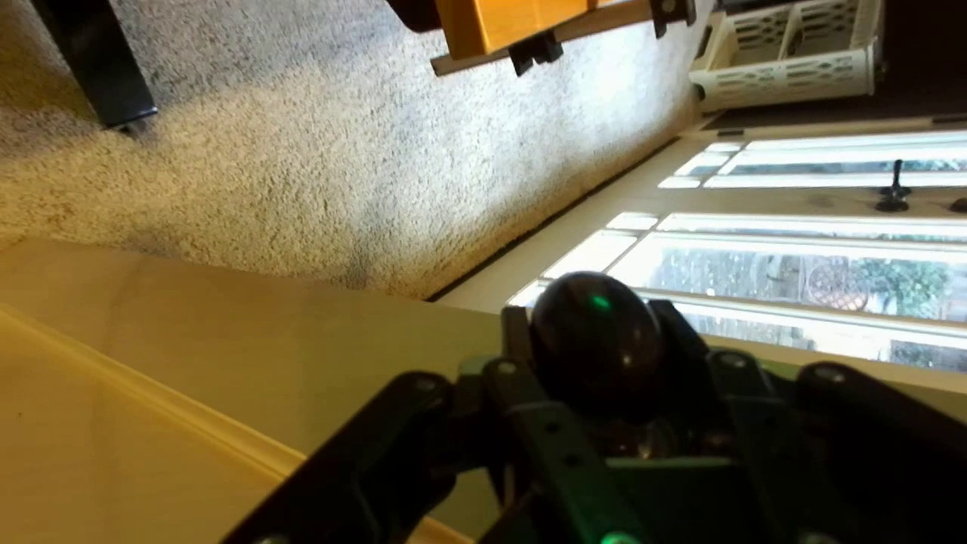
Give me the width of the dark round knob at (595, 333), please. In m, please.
0.033

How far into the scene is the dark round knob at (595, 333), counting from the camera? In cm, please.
13.9

